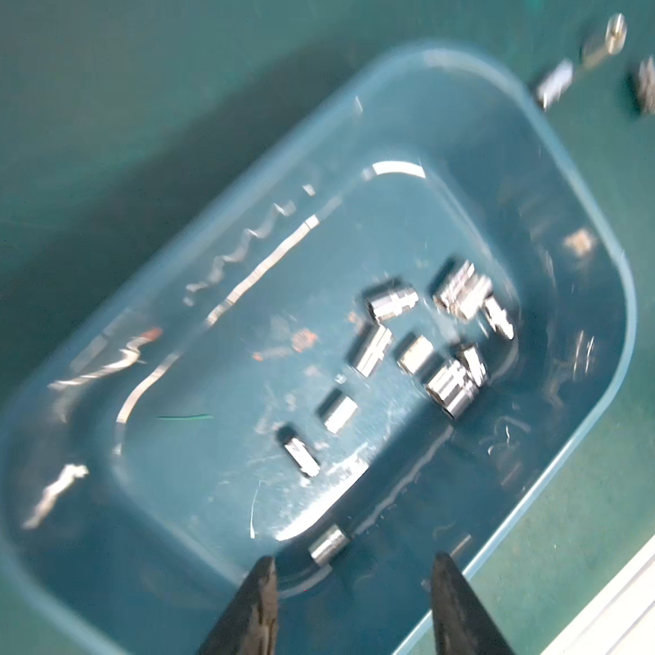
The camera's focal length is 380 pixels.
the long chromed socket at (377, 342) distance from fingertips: 4.6 inches
